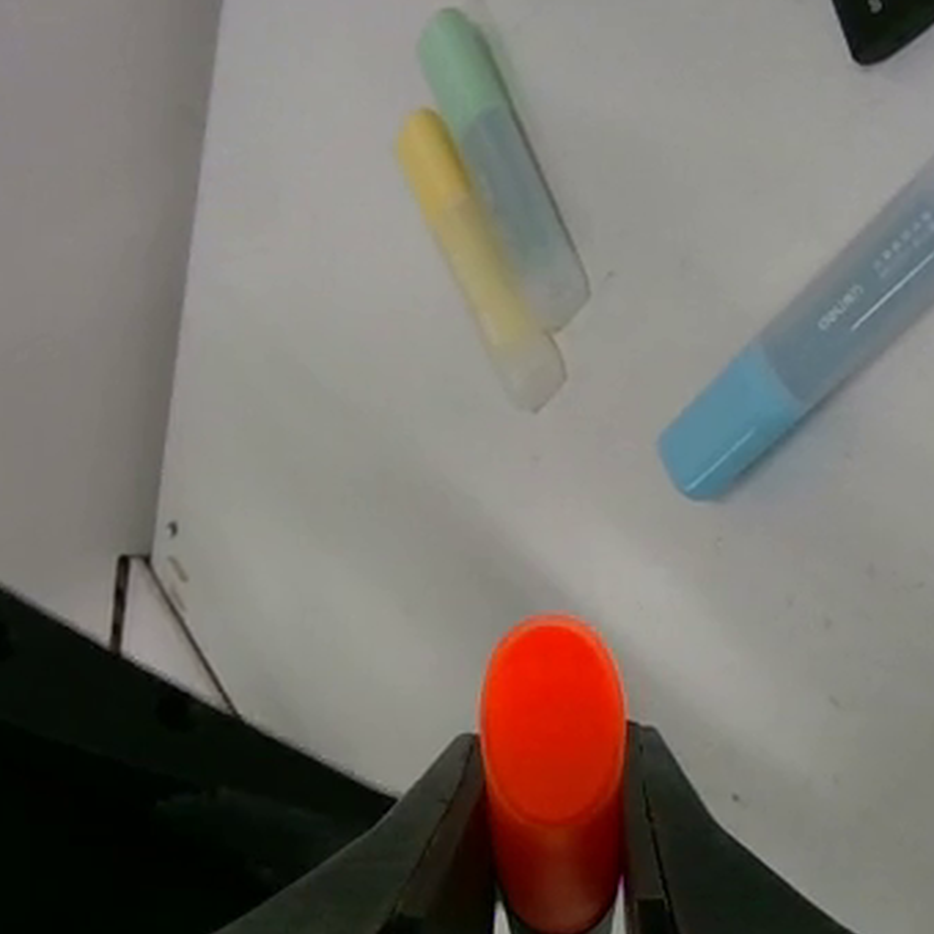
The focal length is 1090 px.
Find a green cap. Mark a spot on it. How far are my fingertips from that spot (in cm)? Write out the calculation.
Where the fingertips would meet: pixel (563, 753), depth ≈ 14.9 cm
Green cap: pixel (460, 67), depth ≈ 35.5 cm
Ahead = object depth − fingertip depth = 35.5 − 14.9 = 20.6 cm
Right of the fingertips ≈ -4.1 cm
Down from the fingertips ≈ -19.8 cm
Straight-line distance = √(ahead² + right² + down²) = √(20.6² + (-4.1)² + (-19.8)²) = 28.9 cm
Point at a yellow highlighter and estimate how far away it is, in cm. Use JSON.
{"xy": [526, 358], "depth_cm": 35.1}
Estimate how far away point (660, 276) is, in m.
0.32
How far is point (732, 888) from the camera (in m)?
0.09
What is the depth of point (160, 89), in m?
0.57
